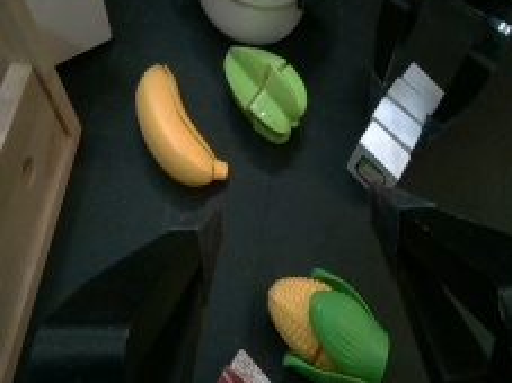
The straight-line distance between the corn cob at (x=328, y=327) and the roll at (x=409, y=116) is 14.9 centimeters.
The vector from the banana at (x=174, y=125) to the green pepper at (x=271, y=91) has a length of 7.9 centimeters.
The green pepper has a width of 5.1 centimeters.
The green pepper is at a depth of 29.2 centimeters.
